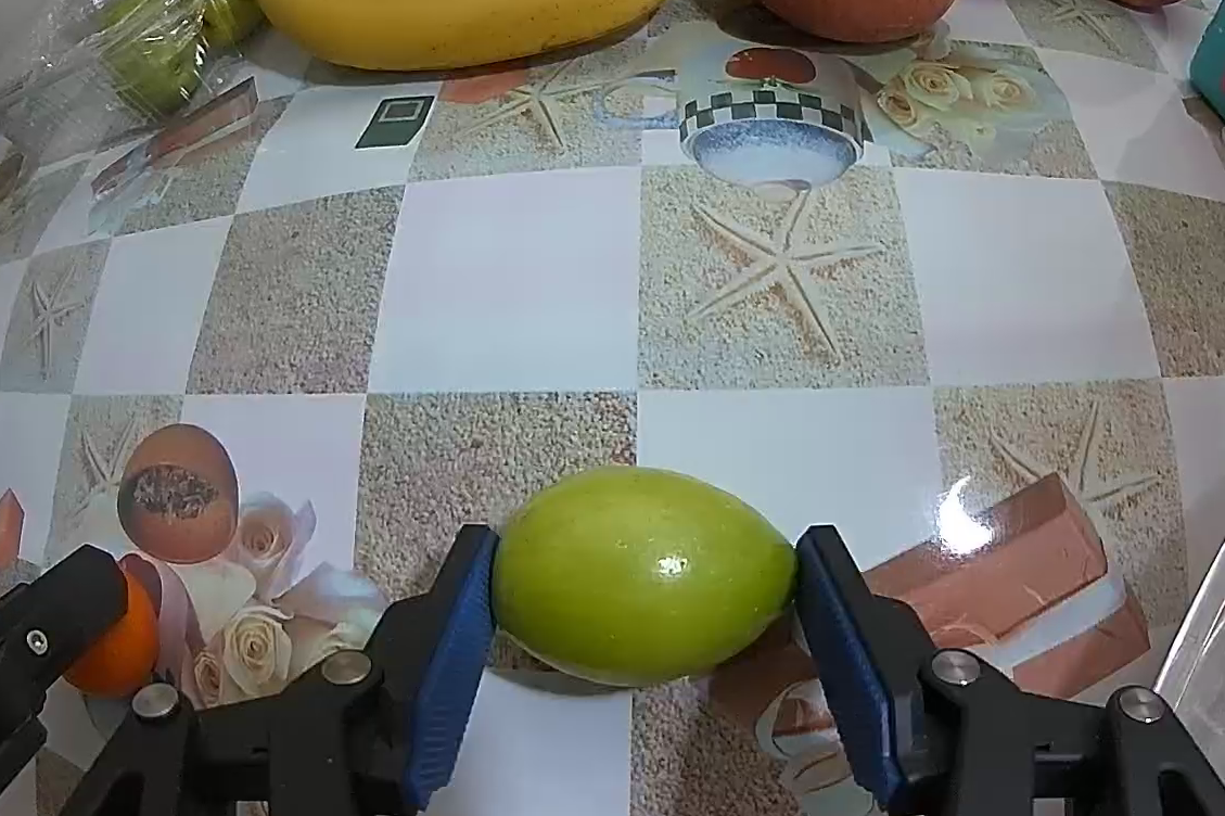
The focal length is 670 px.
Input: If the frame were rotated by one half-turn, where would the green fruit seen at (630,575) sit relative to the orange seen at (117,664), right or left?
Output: Left.
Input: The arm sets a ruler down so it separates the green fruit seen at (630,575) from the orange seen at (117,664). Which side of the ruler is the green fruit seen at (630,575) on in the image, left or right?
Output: Right.
